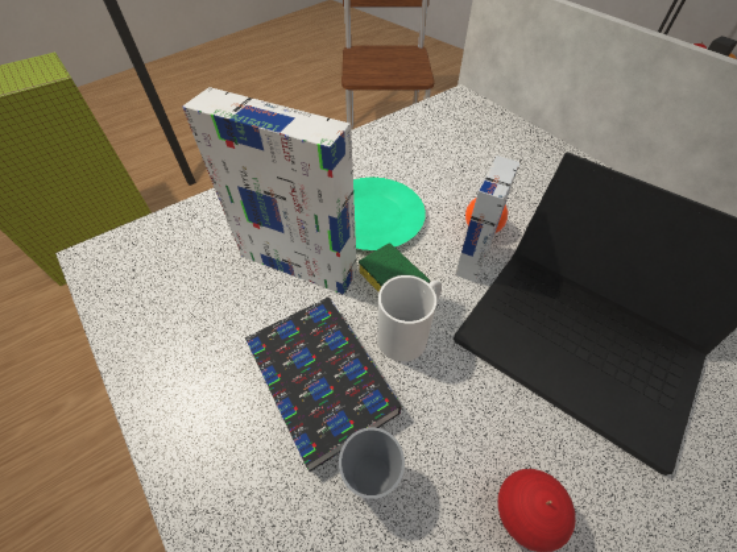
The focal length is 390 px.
Q1. Compute the depth of the laptop at (624,303) in camera coordinates. [cm] Digits only.
A1. 60.4

Q2. For point (603,227) and the cup at (371,463), whose distance to the camera is larger?
A2. point (603,227)

Q3. i need the depth for point (553,303)
[cm] Digits only.
A3. 62.0

Q4. How far do you reckon the box at (485,216) is from the book at (322,381) in cm? Digits only.
A4. 31.7

Q5. How far is the book at (322,381) from me, looking through this camera in cm? Digits only.
A5. 52.2

Q6. Calculate the distance from the cup at (371,463) to the laptop at (624,303). [cm] Digits only.
A6. 45.0

Q7. How far does the camera sit from point (281,195) in cm? Digits only.
A7. 52.2

Q8. Check whether the distance from the camera to the box at (485,216) exceeds 100 cm. Write 1 for yes and 0 for no.
A8. 0

